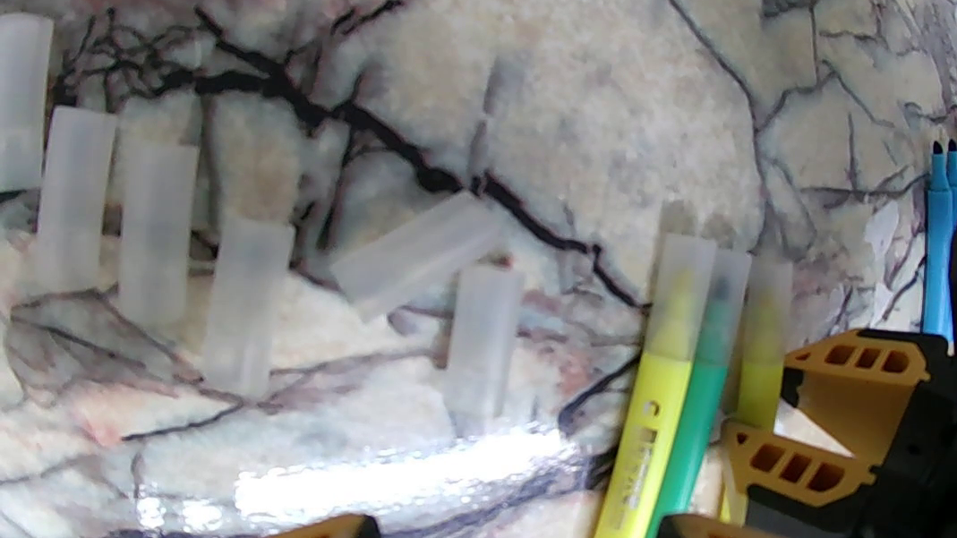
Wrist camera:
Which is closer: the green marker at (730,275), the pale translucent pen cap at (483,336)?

the pale translucent pen cap

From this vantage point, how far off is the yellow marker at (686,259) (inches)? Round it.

approximately 7 in

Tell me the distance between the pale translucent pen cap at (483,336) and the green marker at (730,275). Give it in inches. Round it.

approximately 3 in

